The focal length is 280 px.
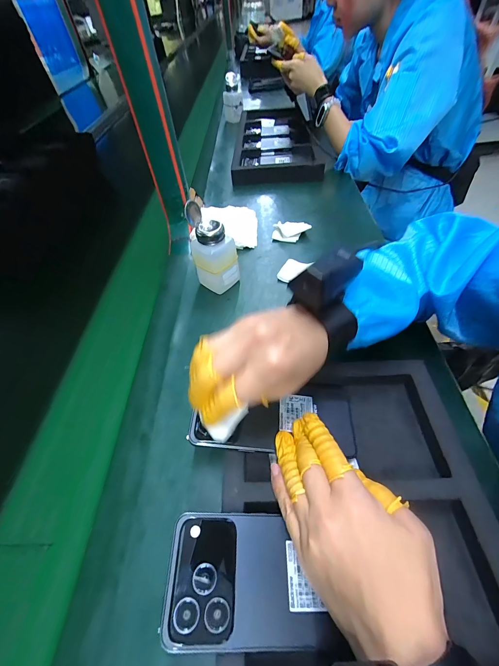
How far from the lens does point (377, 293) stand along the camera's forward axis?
0.260m

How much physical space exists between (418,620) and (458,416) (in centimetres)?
20.9

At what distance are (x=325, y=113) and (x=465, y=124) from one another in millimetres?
312

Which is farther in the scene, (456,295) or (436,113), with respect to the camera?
(436,113)

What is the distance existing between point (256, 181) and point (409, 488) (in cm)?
66.0

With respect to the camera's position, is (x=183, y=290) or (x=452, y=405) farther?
(x=183, y=290)

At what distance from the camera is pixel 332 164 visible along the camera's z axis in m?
0.683

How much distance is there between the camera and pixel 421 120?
1.831 feet

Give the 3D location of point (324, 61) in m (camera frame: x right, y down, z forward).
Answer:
(0.348, -1.264, 1.310)

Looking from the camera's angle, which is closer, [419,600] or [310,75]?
[419,600]

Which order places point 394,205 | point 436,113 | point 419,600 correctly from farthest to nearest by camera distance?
point 394,205
point 436,113
point 419,600

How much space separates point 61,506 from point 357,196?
0.810 meters

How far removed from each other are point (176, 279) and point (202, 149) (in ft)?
1.491

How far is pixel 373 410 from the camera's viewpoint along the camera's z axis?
30.7 cm

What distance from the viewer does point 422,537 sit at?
18.2 cm

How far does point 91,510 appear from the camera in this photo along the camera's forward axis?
27.5 centimetres

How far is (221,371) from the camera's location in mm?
198

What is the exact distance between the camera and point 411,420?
29.8 centimetres

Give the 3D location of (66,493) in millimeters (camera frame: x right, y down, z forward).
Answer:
(-186, 163, 285)

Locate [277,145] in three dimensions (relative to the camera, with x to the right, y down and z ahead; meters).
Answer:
(0.075, -0.494, 0.741)

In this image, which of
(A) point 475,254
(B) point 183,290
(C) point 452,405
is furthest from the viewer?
(B) point 183,290

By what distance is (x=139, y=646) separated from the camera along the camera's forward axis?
0.686 feet

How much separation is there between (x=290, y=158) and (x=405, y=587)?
0.773 m
